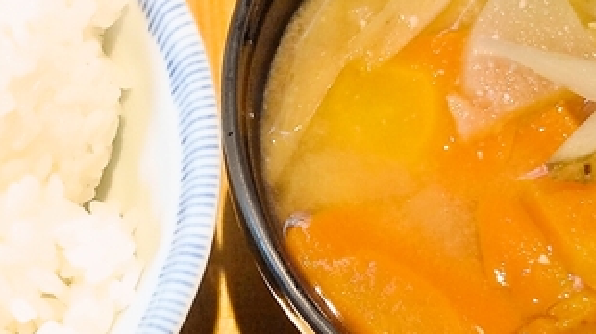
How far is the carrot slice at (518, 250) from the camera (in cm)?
16.7
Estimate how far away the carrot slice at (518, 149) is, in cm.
17.4
